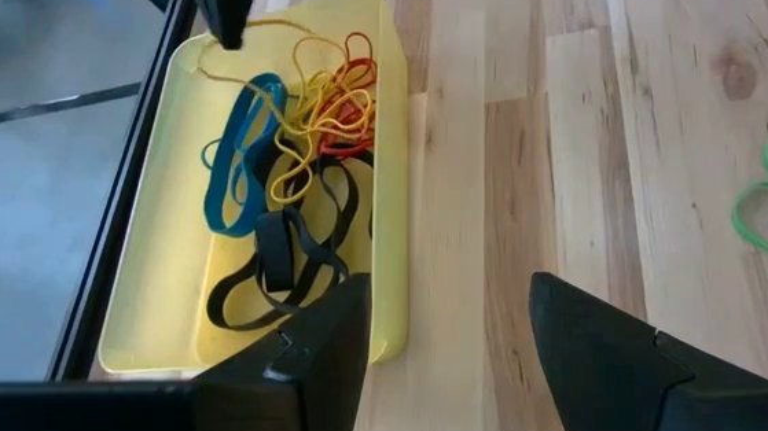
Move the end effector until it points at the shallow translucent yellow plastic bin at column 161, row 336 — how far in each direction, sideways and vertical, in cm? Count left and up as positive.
[+19.1, -12.7]

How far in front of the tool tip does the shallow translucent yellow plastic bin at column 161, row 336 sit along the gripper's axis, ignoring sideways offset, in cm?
16.4

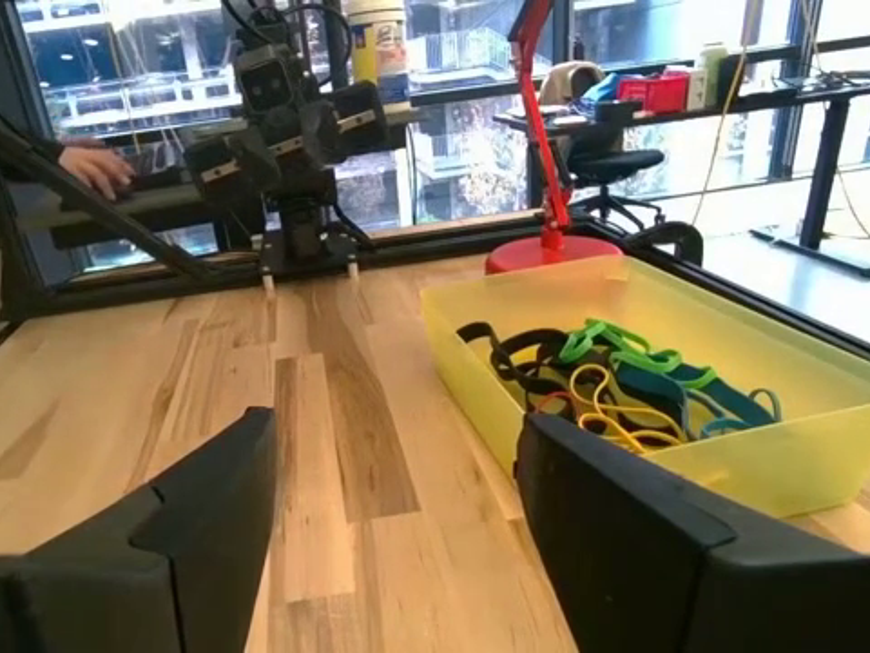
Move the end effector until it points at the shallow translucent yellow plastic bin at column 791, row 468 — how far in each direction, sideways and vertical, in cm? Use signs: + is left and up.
[-20.1, -10.4]

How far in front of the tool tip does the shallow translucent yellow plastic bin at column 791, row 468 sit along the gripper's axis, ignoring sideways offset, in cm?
14.4

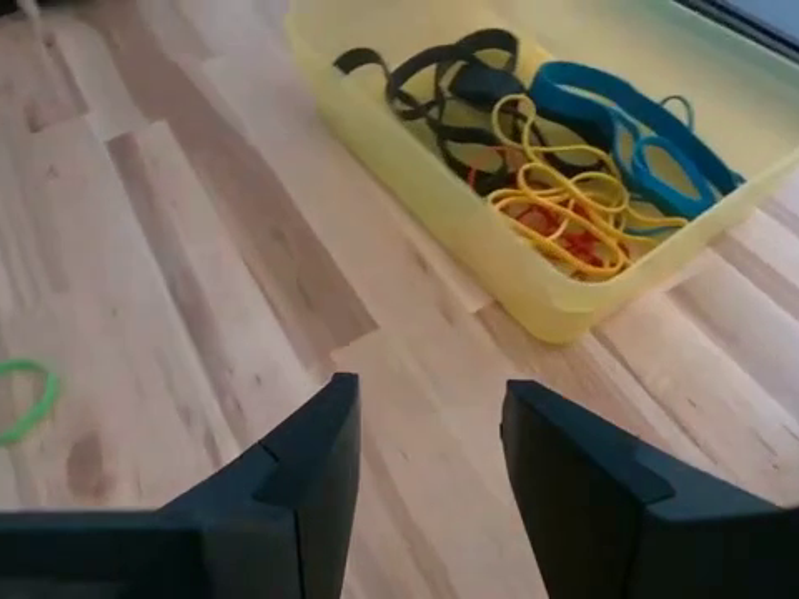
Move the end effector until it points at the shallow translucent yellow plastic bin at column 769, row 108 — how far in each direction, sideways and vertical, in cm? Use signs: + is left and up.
[-19.2, +5.3]

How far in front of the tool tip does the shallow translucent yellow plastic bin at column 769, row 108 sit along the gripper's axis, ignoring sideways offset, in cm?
20.7

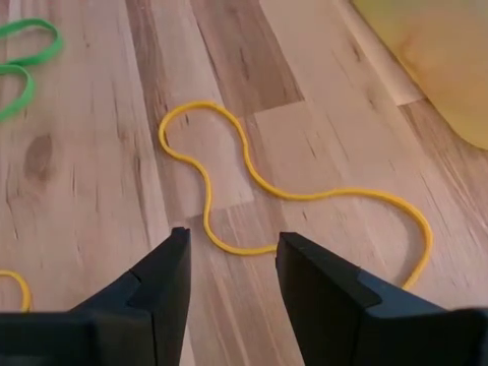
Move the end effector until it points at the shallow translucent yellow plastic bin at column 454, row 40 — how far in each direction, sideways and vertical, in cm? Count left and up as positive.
[-13.0, +6.8]

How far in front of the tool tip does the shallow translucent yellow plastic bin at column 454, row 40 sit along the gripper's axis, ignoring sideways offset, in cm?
10.7

